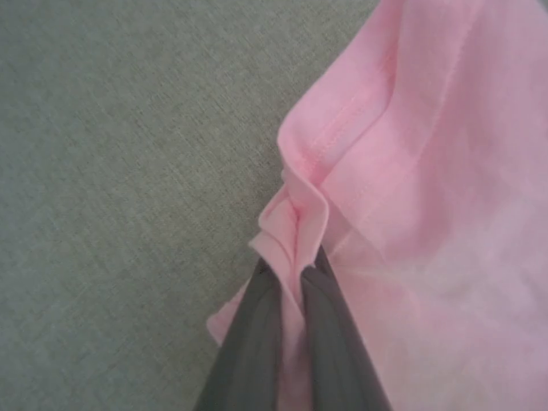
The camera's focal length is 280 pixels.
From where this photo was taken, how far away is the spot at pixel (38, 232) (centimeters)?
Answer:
about 11.6 centimetres
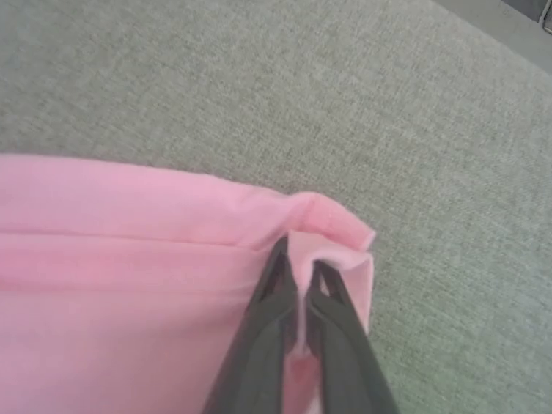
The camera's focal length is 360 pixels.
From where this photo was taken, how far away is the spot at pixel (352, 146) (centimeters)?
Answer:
about 10.8 centimetres
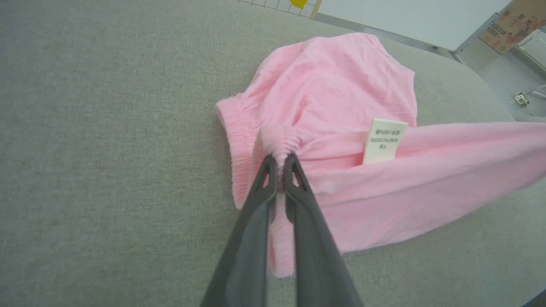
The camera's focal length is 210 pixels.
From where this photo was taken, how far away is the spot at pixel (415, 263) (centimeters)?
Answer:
about 19.1 centimetres
